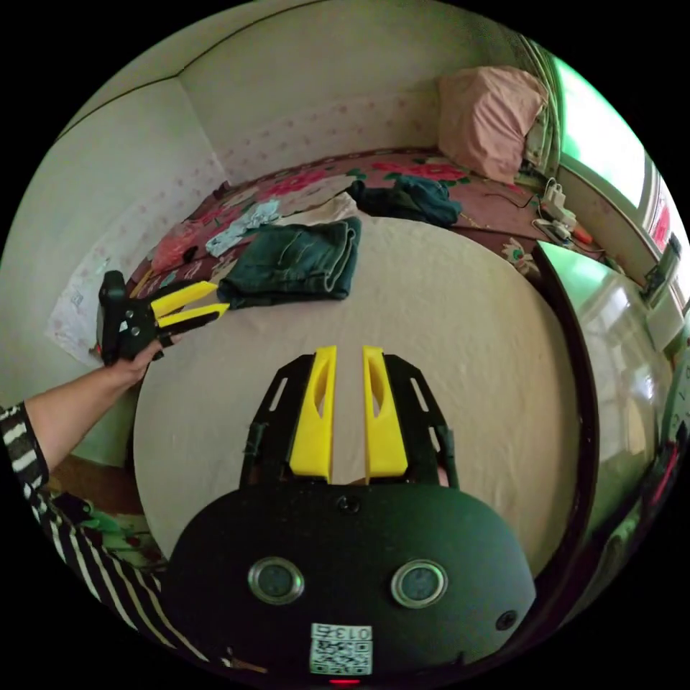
(1) Check whether the camera can see a dark teal garment. Answer yes or no.
Solution: Yes
(2) What's the z-distance of pixel (487, 363) from the camera? Roughly is fine. Write numbers in words.
Solution: Twenty-seven centimetres
(3) Where in the image can you see the folded jeans?
Solution: (298, 261)
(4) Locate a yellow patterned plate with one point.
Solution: Not visible
(5) Is pixel (457, 417) nearer than 10 centimetres to the camera or not? Answer yes or no.
Solution: No
